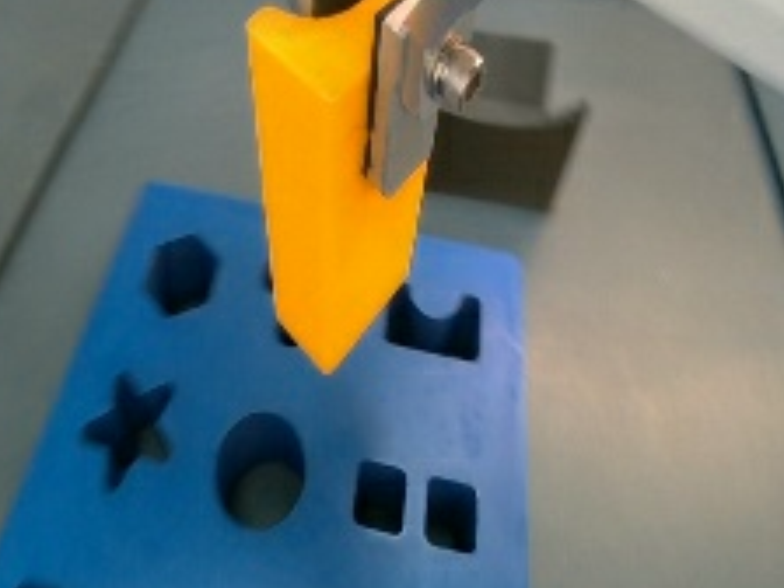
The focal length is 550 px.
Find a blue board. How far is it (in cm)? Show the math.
Pixel: (194, 488)
Edges: (47, 434), (523, 434)
Apparent size = 523 - 47 = 476 px
Real size ≈ 22.8 cm
Depth = focal length · real size / apparent size = 550 · 22.8 / 476 = 26.3 cm
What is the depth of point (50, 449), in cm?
25.7
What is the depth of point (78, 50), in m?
0.434
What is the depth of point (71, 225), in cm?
38.3
